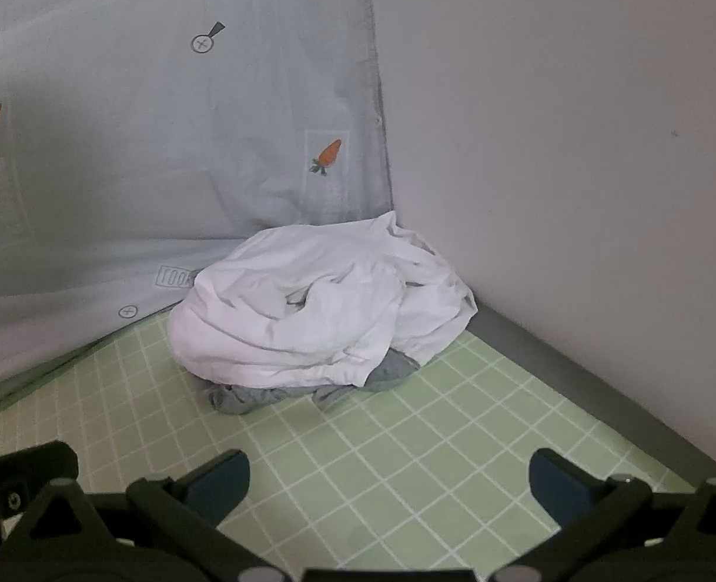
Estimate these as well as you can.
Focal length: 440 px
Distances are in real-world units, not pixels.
Checking: how far is the spot at <345, 56> from the spot at <669, 23>?
44.7 cm
Quick one: depth of the spot at <195, 411>?
48.3 cm
please estimate depth for the spot at <669, 23>
23.4 cm
